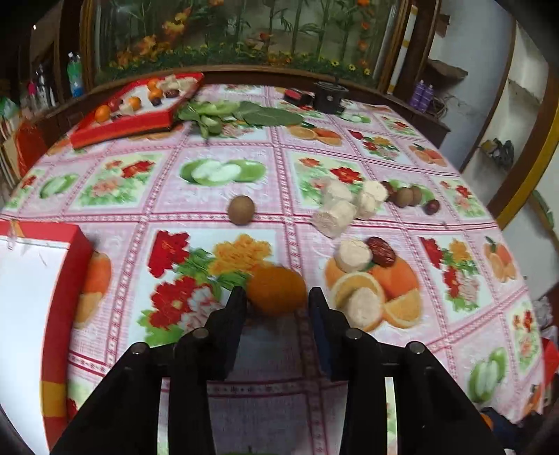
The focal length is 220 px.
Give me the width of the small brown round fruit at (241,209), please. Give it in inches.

Close to 0.8 inches.

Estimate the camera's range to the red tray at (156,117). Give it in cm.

Roughly 22.9 centimetres.

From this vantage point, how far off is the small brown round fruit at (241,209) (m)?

Close to 0.153 metres.

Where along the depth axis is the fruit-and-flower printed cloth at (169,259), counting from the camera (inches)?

Maybe 5.4 inches.

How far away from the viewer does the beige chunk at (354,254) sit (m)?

I'd estimate 0.146 metres.

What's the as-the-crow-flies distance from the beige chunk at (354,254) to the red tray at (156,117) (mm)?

Around 293 millimetres.

